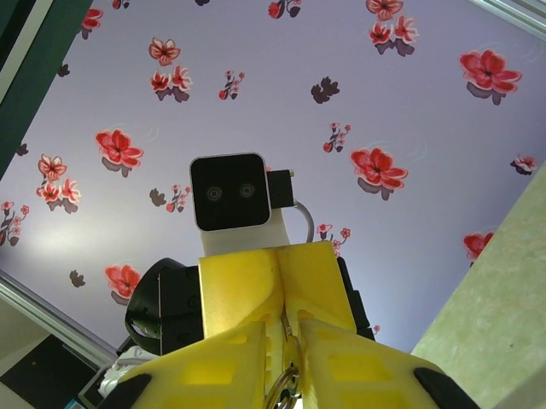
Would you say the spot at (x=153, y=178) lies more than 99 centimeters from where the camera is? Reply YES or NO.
NO
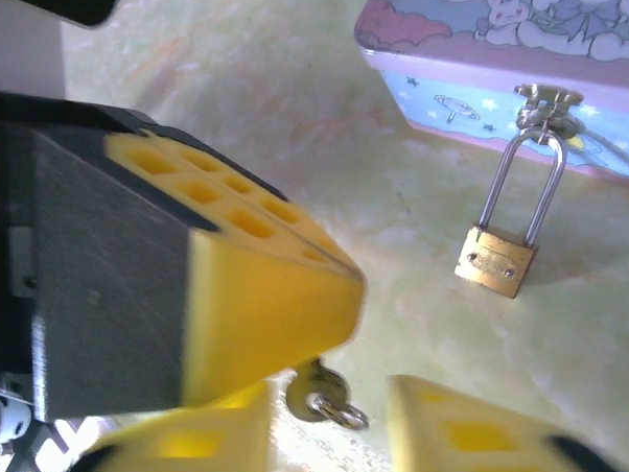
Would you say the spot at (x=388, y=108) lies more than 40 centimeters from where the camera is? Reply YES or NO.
NO
